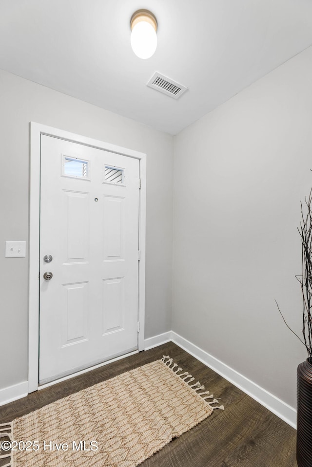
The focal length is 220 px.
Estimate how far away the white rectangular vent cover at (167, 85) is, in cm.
178.3
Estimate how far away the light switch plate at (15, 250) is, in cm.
167.8
